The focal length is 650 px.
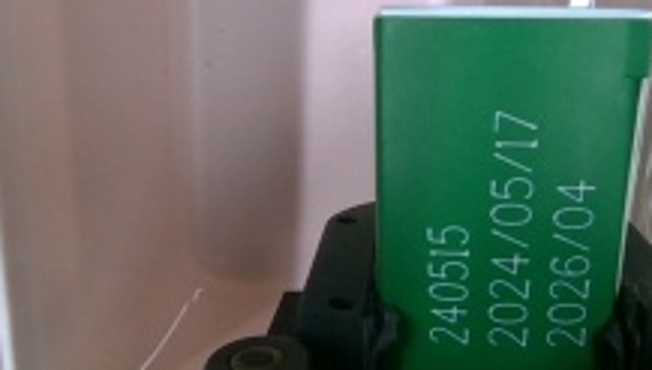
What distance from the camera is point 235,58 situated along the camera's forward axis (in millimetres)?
274

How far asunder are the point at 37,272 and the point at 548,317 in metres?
0.15

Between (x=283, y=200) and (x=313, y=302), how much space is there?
205mm

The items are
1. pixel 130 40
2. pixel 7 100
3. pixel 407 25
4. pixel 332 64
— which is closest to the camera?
pixel 407 25

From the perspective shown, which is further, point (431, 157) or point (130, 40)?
point (130, 40)

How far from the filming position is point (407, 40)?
0.07m

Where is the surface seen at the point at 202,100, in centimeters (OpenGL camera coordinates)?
(-4.9, 3.4, -27.9)

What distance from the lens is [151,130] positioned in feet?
0.87

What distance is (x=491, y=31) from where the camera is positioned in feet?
0.23

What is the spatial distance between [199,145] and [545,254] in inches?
8.80

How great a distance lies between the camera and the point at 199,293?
296mm

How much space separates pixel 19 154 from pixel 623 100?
150mm

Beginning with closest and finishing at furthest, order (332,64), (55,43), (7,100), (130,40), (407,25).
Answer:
(407,25) < (7,100) < (55,43) < (130,40) < (332,64)

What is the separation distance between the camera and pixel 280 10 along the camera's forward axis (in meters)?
0.27

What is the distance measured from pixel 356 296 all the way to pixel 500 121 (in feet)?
0.09

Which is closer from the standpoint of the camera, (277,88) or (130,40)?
(130,40)

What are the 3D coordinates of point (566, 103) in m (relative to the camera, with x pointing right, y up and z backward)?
(0.027, 0.009, -0.071)

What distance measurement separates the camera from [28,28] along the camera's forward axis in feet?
0.60

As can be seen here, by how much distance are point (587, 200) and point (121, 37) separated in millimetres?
202

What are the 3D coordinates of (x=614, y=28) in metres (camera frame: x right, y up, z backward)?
(0.031, 0.017, -0.068)

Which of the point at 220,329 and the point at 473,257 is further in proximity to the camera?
the point at 220,329

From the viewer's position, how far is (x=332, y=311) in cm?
7.8

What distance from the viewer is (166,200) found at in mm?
279
